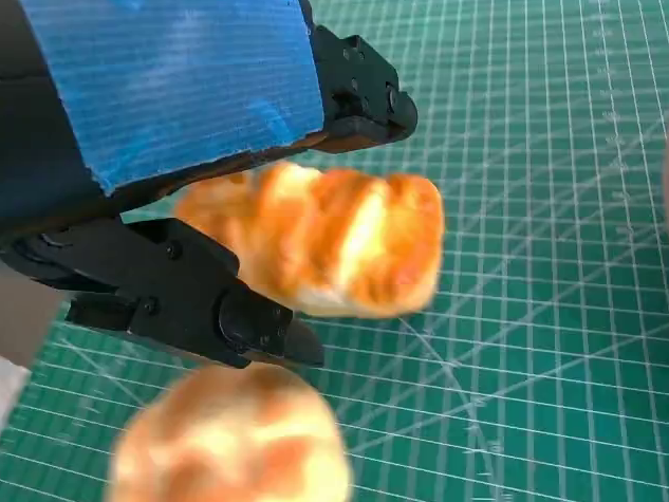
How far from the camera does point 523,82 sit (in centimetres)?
22.1

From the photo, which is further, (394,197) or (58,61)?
(394,197)

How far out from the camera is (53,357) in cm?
19.8

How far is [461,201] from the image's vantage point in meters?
0.194

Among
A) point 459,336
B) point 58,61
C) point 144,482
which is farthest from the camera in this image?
point 459,336

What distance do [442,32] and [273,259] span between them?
197 millimetres

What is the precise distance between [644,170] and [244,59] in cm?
19.1

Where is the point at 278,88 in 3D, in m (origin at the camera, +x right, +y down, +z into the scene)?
(-0.010, -0.028, 0.071)

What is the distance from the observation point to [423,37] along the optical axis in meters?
0.256

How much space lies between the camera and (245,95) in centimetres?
6.6

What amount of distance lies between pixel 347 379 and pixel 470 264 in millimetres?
71

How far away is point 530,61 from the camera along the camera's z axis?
228 mm

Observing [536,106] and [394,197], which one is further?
[536,106]

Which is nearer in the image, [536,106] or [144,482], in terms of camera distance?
[144,482]

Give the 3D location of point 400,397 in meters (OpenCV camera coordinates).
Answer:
(0.025, 0.056, 0.157)

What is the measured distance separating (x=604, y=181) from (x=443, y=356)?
10.8 centimetres

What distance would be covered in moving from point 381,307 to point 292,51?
0.093 m

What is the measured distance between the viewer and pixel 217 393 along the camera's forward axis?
127 millimetres

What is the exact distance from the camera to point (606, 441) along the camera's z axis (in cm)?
13.7

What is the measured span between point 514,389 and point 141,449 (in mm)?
127

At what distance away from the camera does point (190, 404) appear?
0.413ft

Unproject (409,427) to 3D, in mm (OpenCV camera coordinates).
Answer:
(28, 65, 151)

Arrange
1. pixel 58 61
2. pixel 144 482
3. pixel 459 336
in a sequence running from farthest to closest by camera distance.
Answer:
pixel 459 336 > pixel 144 482 > pixel 58 61
